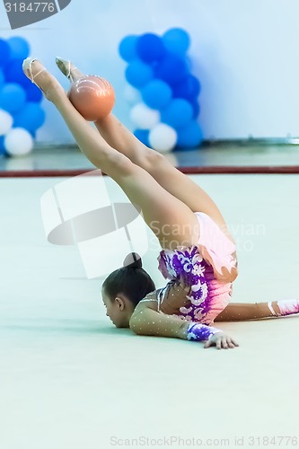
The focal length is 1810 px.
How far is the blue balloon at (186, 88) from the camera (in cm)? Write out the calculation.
Opposite edges: (172, 88), (200, 88)
True size ≈ 24.8 cm
Size in the image = 200 − 172 = 28 px
Depth = focal length × true size / size in the image = 1810 × 24.8 / 28 = 1603.1 cm
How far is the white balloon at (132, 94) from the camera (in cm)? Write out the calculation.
Opposite edges: (131, 85), (131, 104)
True size ≈ 17.3 cm
Size in the image = 104 − 85 = 19 px
Depth = focal length × true size / size in the image = 1810 × 17.3 / 19 = 1648.1 cm
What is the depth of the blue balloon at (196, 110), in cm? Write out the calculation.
Opposite edges: (195, 100), (197, 117)
True size ≈ 15.4 cm
Size in the image = √((197 − 195)² + (117 − 100)²) = 17 px
Depth = focal length × true size / size in the image = 1810 × 15.4 / 17 = 1639.6 cm
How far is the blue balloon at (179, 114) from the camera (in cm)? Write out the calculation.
Opposite edges: (161, 114), (193, 113)
True size ≈ 28.5 cm
Size in the image = √((193 − 161)² + (114 − 113)²) = 32 px
Depth = focal length × true size / size in the image = 1810 × 28.5 / 32 = 1612.0 cm
